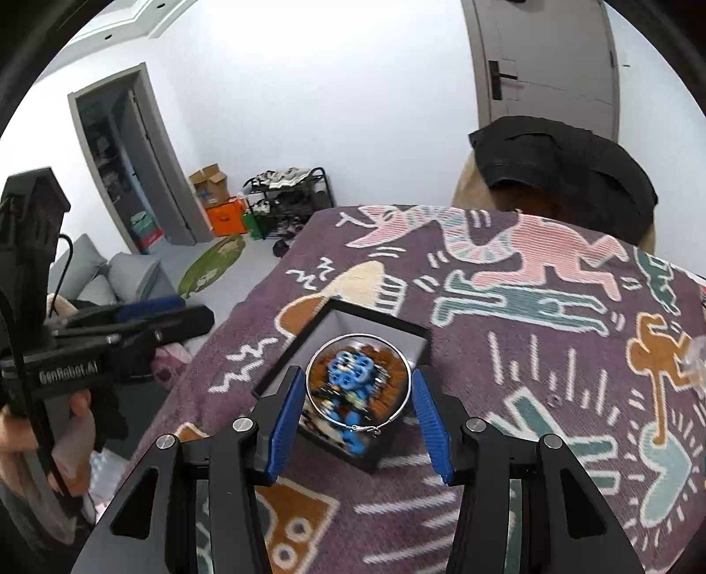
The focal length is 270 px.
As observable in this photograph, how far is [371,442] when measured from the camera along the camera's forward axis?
15.8cm

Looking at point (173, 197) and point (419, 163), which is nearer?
point (419, 163)

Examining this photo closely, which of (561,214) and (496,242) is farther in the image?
(561,214)

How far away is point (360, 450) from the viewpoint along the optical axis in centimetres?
18.1

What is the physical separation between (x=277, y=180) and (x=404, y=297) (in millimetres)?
1707

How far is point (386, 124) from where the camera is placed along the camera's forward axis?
1.37 metres

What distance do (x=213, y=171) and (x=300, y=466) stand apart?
256.9cm

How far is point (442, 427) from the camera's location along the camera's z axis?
72mm

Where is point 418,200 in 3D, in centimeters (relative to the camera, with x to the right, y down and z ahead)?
(40.5, -68.4, 168.2)

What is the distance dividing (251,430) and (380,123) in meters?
1.73

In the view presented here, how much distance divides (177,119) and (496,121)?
259.1 centimetres

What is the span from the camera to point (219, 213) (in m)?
2.23

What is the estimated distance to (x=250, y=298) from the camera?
36.2 cm

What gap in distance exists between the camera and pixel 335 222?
468 mm

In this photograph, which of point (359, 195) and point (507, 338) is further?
point (359, 195)

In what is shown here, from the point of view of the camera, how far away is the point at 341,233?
0.45 meters

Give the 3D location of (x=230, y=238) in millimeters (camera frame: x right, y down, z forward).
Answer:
(-1197, -619, 2333)

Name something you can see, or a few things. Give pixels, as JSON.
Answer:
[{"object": "thin silver hoop", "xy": [360, 338]}]
